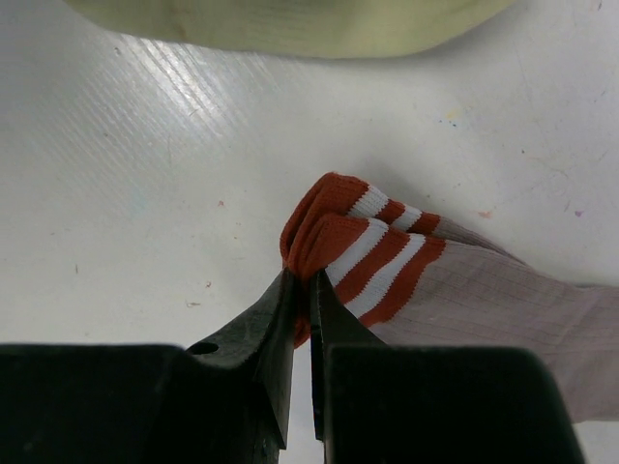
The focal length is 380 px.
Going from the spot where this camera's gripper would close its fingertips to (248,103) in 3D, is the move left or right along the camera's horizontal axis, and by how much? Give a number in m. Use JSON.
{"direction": "left", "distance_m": 0.023}

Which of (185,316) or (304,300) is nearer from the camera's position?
(304,300)

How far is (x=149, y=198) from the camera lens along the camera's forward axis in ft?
0.557

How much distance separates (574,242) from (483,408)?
177 mm

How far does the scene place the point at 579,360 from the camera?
0.615 ft

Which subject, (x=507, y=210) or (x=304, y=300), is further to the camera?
(x=507, y=210)

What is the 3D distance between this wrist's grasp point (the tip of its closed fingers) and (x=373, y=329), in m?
0.043

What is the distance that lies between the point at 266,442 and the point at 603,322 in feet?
0.608

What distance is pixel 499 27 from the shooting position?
0.141 m

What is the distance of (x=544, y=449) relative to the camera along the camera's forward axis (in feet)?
0.093

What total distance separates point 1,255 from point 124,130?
3.66 inches

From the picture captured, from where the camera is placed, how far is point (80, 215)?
0.569 feet

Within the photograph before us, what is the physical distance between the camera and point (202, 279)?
0.185 meters

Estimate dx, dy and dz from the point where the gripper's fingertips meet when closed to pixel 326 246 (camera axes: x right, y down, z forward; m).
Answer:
(0.009, -0.013, -0.014)

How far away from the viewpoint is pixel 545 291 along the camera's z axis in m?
0.172

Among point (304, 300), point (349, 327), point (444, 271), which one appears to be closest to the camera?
point (349, 327)

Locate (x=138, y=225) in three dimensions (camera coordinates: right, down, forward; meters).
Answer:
(-0.082, -0.002, 0.175)

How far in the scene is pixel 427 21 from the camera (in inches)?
4.94

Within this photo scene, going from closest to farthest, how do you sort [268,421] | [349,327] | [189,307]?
1. [268,421]
2. [349,327]
3. [189,307]

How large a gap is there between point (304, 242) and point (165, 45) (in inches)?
3.70

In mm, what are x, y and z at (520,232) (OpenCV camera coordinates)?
(92, 1, 172)

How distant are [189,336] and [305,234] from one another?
0.349 feet

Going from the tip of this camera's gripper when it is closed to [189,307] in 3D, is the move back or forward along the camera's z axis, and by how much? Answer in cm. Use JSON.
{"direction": "forward", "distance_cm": 4.2}

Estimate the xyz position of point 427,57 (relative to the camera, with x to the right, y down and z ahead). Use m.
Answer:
(0.042, -0.067, 0.146)

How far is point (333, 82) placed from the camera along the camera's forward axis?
5.90 inches

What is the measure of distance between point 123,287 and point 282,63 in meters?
0.131

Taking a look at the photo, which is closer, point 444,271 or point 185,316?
point 444,271
